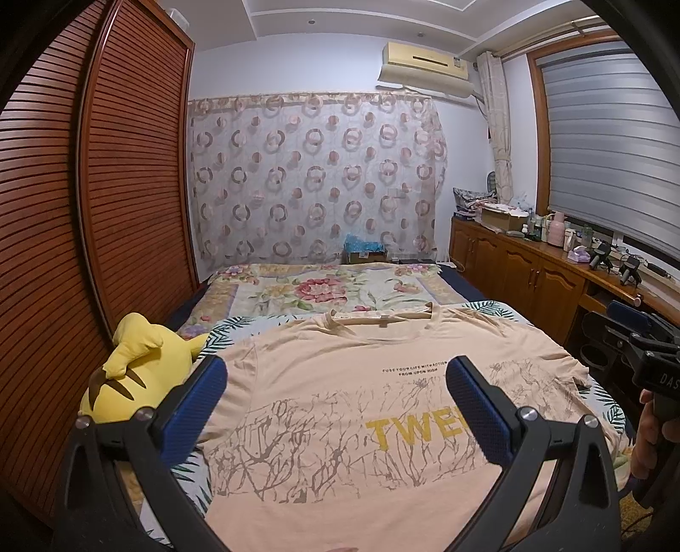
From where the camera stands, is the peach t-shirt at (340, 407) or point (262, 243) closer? The peach t-shirt at (340, 407).
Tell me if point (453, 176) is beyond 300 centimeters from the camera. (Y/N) N.
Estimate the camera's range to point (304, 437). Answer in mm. 262 millimeters.
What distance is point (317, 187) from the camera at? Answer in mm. 2098 millimeters.
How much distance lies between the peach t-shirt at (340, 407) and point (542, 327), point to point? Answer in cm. 155.9 centimeters.
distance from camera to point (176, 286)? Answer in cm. 107.3 centimeters.
